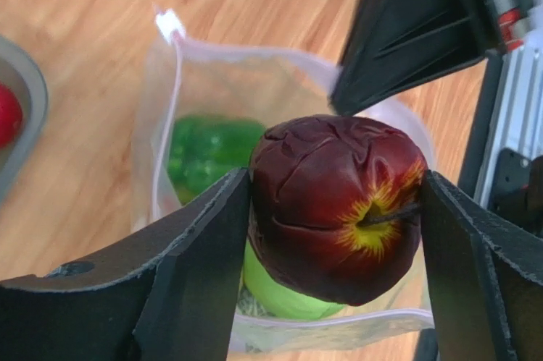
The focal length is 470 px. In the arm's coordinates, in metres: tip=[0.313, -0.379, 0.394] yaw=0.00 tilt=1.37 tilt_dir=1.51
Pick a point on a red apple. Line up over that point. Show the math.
Red apple: pixel (339, 166)
Going straight down, the gripper lands at: (335, 182)
Error right in the image ~ -0.005 m
Error up in the image ~ -0.003 m
Image right, in the arm's axes = (cos(yaw), sin(yaw)) = (cos(0.00), sin(0.00)) = (1.000, 0.000)
Image up, in the arm's axes = (-sin(yaw), cos(yaw)) = (0.000, 1.000)
Move = error right * image right + error up * image up = -0.005 * (1.000, 0.000) + (-0.003) * (0.000, 1.000) = (-0.005, -0.003) m
Goal = tip + move = (0.313, -0.379) + (-0.005, -0.003) = (0.308, -0.382) m
Distance to move = sqrt((-0.005)**2 + (-0.003)**2) = 0.006 m
Lined up to begin with (within 0.02 m)? 0.006 < 0.02, so yes
